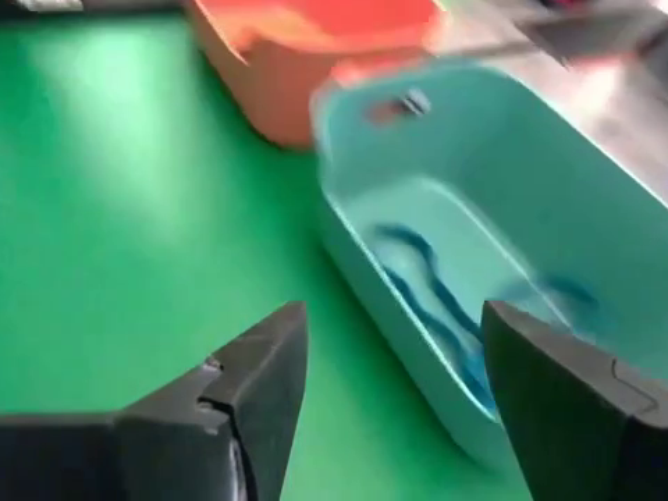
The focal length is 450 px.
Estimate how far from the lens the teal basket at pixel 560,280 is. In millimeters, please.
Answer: Looks like 366 millimetres.
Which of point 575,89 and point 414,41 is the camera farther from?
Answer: Point 575,89, I'd say.
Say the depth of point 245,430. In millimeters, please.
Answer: It's 63 millimetres away.
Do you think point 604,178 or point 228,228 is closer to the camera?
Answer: It looks like point 604,178 is nearer.
